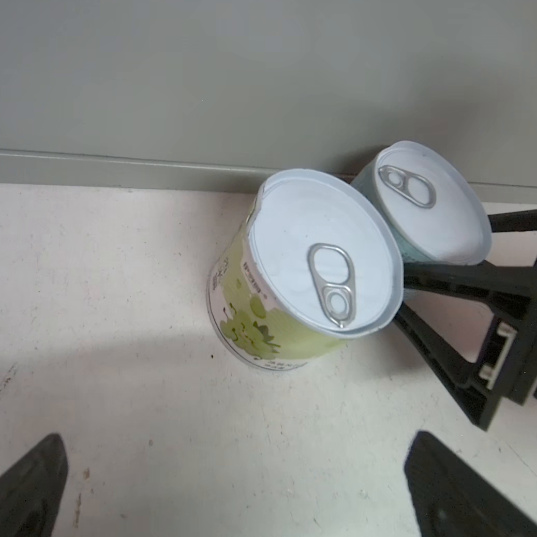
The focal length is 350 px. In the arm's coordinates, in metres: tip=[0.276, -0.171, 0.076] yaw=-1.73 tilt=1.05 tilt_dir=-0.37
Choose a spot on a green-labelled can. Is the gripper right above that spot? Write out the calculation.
Green-labelled can: at (322, 253)
Going straight down, the gripper lands at: (178, 468)
Error right in the picture ≈ 0.042 m
Error up in the picture ≈ 0.072 m
Picture right, in the arm's axes = (cos(yaw), sin(yaw)) = (cos(-1.73), sin(-1.73)) = (-0.159, -0.987)
Picture up, in the arm's axes = (-sin(yaw), cos(yaw)) = (0.987, -0.159)
Move = error right × picture right + error up × picture up = 0.042 × (-0.159, -0.987) + 0.072 × (0.987, -0.159) = (0.064, -0.053) m
Goal = tip + move = (0.276, -0.171) + (0.064, -0.053) = (0.340, -0.224) m
Distance to move = √(0.064² + (-0.053)²) = 0.083 m
Lined up (within 0.02 m)? 0.083 ≥ 0.02, so no
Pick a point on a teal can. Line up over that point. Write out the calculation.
Teal can: at (428, 205)
Going straight down, the gripper lands at: (178, 468)
Error right in the picture ≈ 0.109 m
Error up in the picture ≈ 0.111 m
Picture right, in the arm's axes = (cos(yaw), sin(yaw)) = (cos(-1.73), sin(-1.73)) = (-0.159, -0.987)
Picture up, in the arm's axes = (-sin(yaw), cos(yaw)) = (0.987, -0.159)
Move = error right × picture right + error up × picture up = 0.109 × (-0.159, -0.987) + 0.111 × (0.987, -0.159) = (0.092, -0.125) m
Goal = tip + move = (0.276, -0.171) + (0.092, -0.125) = (0.368, -0.296) m
Distance to move = √(0.092² + (-0.125)²) = 0.155 m
Lined up before moving (within 0.02 m)? 0.155 ≥ 0.02, so no
